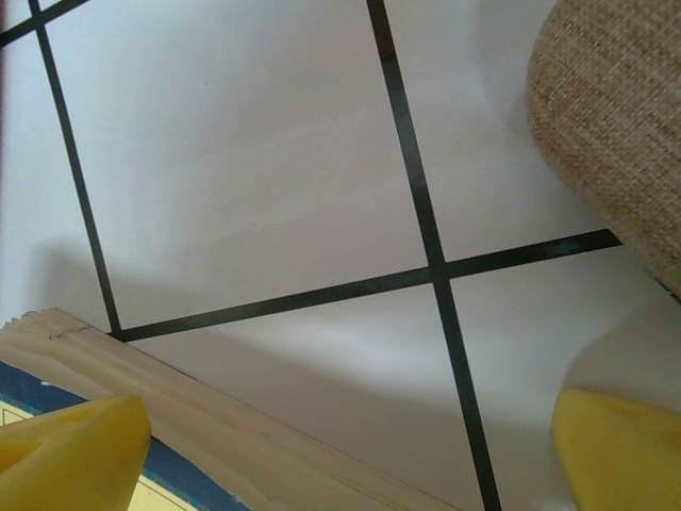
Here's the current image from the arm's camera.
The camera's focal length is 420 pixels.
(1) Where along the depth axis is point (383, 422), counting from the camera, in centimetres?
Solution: I'd say 10.7 centimetres.
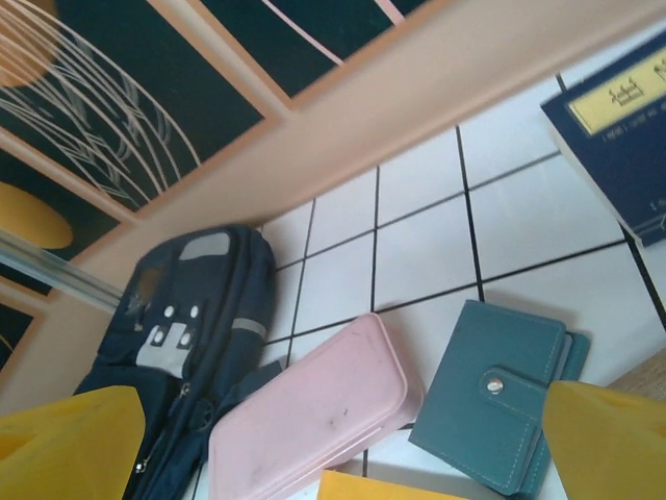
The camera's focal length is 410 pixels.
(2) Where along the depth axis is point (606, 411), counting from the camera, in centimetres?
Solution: I'd say 7.3 centimetres.
